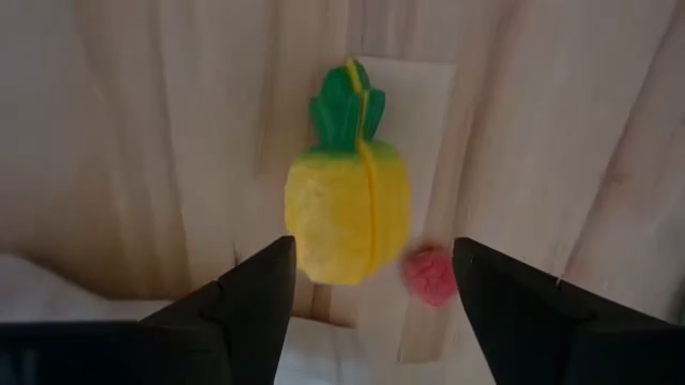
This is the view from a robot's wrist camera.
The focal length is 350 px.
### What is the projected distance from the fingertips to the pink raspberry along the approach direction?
4.8 cm

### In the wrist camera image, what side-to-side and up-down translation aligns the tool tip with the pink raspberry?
3.1 cm to the right, 3.9 cm down

